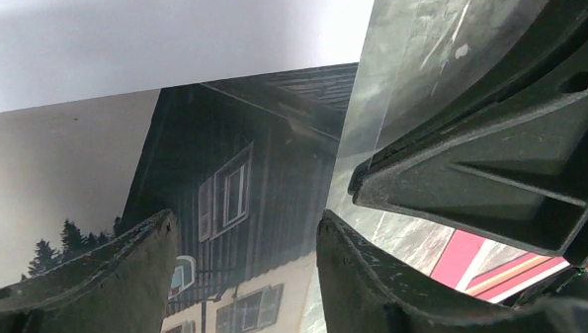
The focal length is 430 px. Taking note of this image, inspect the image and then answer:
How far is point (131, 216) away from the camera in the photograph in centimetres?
14.0

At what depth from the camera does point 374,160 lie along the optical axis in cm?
16.7

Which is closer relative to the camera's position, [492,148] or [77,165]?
[77,165]

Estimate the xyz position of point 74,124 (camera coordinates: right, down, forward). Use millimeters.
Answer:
(-59, -11, 111)

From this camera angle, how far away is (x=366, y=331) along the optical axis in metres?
0.080

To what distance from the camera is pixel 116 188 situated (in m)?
0.130

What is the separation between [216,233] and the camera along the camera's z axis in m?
0.168

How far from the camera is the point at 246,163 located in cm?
15.4

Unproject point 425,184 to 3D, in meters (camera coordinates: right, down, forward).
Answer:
(0.049, 0.007, 0.164)

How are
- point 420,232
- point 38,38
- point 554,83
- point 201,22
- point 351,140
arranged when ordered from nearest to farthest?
1. point 38,38
2. point 201,22
3. point 554,83
4. point 351,140
5. point 420,232

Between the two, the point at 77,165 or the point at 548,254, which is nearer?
the point at 77,165

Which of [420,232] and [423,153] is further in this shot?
[420,232]

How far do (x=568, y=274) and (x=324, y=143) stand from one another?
1.562 feet

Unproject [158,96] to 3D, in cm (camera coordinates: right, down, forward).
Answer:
(-3.9, -2.0, 12.0)

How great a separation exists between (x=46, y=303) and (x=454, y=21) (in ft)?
0.559

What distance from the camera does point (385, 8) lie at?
15.1 centimetres

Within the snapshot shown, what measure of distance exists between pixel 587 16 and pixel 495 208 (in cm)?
7.5

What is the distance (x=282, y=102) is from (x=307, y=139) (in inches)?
0.89

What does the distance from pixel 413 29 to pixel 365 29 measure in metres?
0.027

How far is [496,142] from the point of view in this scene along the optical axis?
0.158m

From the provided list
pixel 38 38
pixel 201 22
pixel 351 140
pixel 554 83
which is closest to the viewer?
pixel 38 38

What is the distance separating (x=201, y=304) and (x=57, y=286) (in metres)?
0.121

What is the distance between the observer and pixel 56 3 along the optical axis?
93 millimetres
